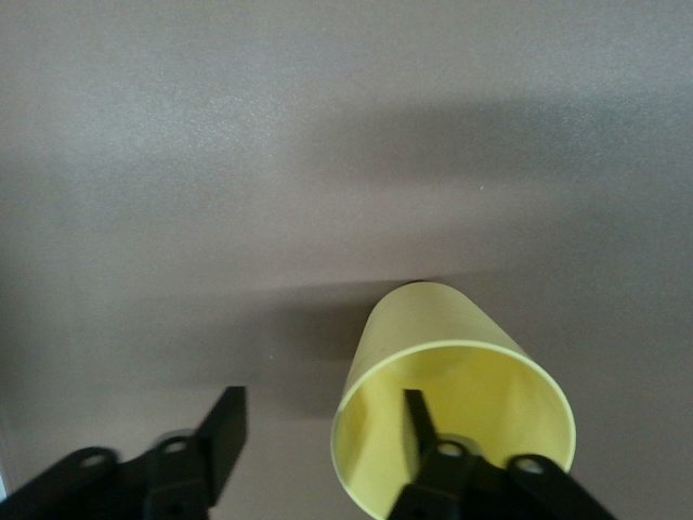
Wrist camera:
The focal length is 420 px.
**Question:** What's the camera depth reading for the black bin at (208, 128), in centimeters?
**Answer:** Black bin not visible

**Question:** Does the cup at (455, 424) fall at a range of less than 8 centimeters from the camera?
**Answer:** Nope

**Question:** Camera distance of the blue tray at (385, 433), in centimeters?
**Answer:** Not found

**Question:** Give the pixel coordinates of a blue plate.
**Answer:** Not visible

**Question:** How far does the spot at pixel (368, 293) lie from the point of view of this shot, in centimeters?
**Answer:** 20.5 centimeters

